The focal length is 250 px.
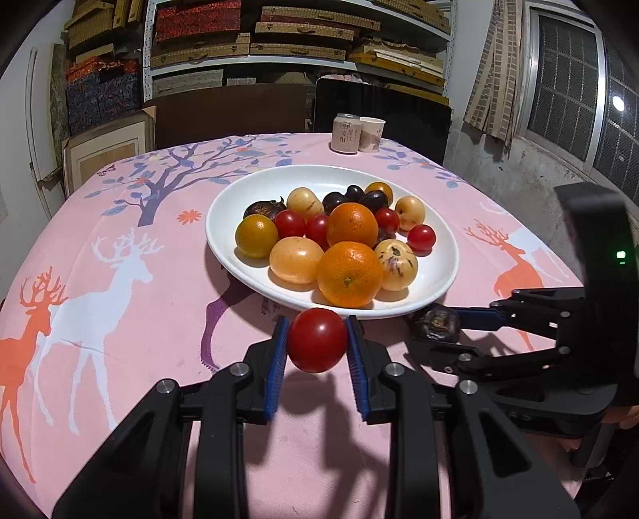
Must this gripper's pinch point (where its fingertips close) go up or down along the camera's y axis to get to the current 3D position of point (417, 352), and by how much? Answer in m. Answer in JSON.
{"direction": "down", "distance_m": 0.028}

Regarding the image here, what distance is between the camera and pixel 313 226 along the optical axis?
225 millimetres

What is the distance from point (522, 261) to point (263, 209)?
0.371 meters

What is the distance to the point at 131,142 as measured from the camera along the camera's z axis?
0.889 meters

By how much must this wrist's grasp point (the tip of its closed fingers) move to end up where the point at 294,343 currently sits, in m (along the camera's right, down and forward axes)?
(-0.009, 0.001, -0.026)

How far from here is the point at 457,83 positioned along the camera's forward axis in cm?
120.1

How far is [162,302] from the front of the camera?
0.177 meters

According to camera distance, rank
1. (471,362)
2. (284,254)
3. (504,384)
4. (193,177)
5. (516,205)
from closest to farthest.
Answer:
(504,384) < (471,362) < (284,254) < (193,177) < (516,205)

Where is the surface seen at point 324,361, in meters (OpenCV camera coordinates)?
(0.004, 0.043, 0.103)

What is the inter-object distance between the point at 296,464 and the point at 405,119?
166.0 cm

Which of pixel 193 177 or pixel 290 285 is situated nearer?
pixel 290 285

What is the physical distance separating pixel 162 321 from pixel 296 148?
46.6cm

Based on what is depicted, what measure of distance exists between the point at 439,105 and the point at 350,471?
1843mm

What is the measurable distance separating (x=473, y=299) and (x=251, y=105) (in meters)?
1.325

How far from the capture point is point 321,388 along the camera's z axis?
0.142m

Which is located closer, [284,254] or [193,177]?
[284,254]

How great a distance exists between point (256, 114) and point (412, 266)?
50.59 inches

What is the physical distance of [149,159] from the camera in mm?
441

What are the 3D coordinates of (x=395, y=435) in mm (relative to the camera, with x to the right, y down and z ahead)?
(21, 46, 51)

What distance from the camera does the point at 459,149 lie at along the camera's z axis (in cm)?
142.5

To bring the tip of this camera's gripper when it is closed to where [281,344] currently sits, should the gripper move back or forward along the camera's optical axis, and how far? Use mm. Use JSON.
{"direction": "back", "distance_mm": 34}

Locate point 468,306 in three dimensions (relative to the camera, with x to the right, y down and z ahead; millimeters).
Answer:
(150, 43, 206)

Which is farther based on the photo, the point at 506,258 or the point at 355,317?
the point at 506,258

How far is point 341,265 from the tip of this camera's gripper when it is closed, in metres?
0.047

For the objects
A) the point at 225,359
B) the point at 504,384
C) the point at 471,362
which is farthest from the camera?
the point at 225,359

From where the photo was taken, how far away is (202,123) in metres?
1.038

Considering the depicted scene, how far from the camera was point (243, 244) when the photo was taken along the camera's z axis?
19.5 cm
